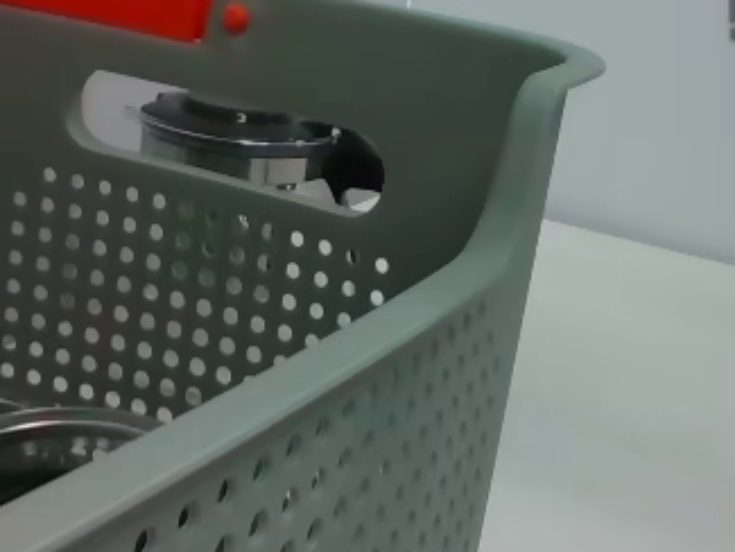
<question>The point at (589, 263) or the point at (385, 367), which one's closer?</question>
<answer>the point at (385, 367)</answer>
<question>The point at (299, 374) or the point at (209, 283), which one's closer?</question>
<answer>the point at (299, 374)</answer>
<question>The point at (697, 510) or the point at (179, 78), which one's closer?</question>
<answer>the point at (179, 78)</answer>
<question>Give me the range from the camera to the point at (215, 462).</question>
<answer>0.192 m</answer>
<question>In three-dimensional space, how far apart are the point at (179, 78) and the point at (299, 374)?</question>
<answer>0.220 m</answer>
